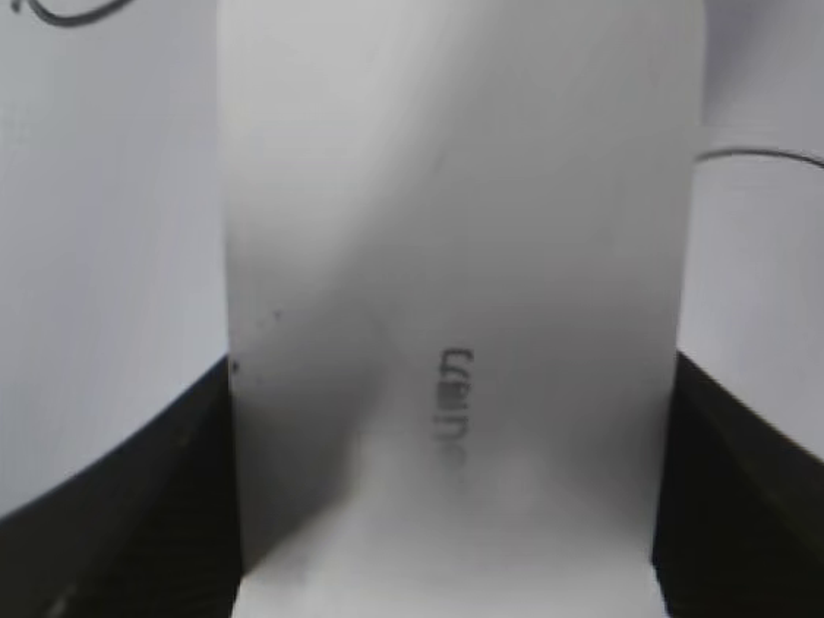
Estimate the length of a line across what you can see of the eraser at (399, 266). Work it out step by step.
Actual size ≈ 6.2 cm
Edges: (227, 266), (682, 266)
Apparent size = 682 - 227 = 455 px
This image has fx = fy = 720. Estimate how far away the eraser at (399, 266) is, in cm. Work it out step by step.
Distance = focal length × actual size / apparent size = 720 × 6.2 / 455 = 9.8 cm
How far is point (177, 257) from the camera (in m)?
0.222
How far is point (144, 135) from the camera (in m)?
0.212
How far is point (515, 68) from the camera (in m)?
0.094
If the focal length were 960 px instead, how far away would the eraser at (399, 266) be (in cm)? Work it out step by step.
Distance = focal length × actual size / apparent size = 960 × 6.2 / 455 = 13.1 cm
